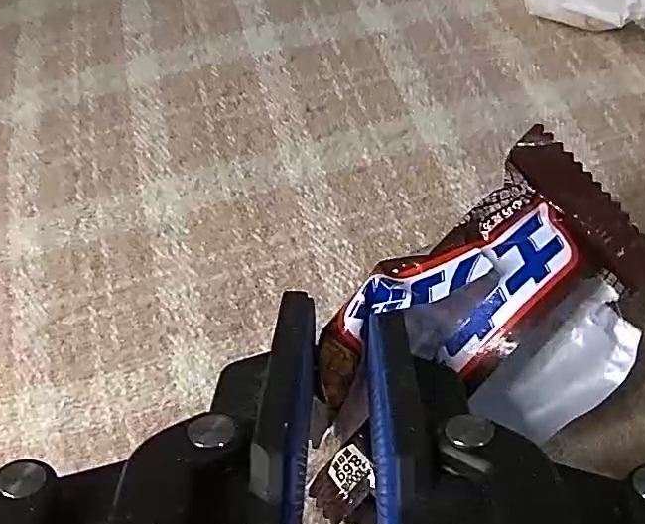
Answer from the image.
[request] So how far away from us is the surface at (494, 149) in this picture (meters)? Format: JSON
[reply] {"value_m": 0.166}
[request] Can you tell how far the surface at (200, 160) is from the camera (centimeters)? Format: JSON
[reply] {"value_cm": 16.2}
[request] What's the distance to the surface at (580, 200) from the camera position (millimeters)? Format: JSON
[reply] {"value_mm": 117}
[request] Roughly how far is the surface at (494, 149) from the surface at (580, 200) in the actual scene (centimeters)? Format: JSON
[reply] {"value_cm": 5.2}
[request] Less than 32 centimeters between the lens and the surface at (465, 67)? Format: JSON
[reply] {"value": true}
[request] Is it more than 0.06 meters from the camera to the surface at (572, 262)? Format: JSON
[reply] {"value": true}
